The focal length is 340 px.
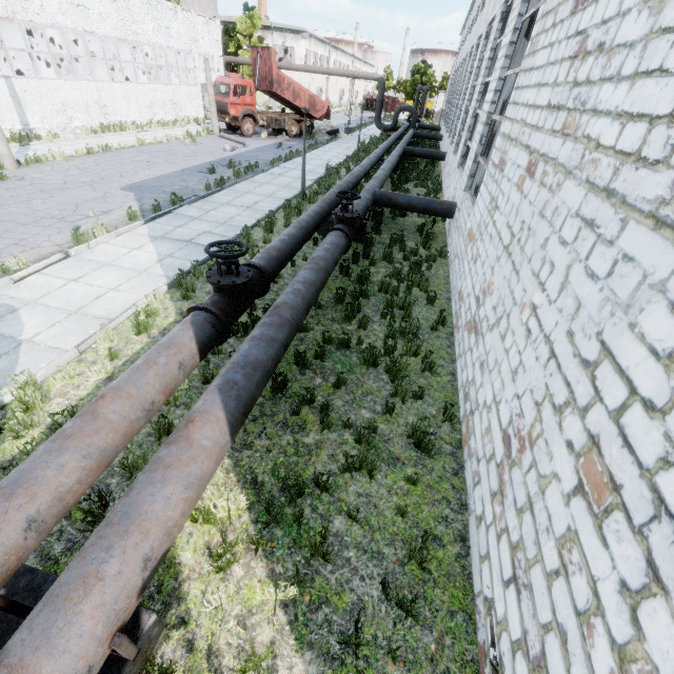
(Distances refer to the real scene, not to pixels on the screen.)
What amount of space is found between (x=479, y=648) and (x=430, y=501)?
142 centimetres

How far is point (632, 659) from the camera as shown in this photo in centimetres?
166

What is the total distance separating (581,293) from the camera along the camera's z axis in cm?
281

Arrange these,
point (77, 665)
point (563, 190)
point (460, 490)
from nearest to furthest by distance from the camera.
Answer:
1. point (77, 665)
2. point (563, 190)
3. point (460, 490)

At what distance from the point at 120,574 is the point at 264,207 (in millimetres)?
12863

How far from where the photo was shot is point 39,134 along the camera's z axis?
19031 mm

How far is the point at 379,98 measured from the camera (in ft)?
111

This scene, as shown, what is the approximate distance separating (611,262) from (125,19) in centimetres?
3416

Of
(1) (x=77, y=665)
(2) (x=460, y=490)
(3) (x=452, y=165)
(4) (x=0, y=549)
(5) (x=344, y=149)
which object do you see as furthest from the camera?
(5) (x=344, y=149)

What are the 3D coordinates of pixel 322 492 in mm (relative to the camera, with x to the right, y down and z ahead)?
(-181, 1979, 4293)

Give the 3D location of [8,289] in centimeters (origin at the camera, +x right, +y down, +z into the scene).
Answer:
(-697, -102, 716)

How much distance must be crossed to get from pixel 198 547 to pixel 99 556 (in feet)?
4.78

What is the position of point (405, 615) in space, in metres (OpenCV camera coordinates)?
(0.68, 2.73, 3.31)

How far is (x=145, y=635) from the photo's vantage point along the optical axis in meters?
2.74

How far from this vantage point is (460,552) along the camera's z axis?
12.8ft

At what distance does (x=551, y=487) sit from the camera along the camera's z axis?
2635 millimetres

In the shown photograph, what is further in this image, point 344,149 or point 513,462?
point 344,149

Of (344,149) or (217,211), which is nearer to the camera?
(217,211)

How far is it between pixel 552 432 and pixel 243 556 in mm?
3287

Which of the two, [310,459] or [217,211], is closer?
[310,459]

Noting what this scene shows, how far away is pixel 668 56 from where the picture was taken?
7.86 feet

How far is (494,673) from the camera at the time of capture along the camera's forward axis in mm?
2777

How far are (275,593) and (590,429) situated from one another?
9.72 feet
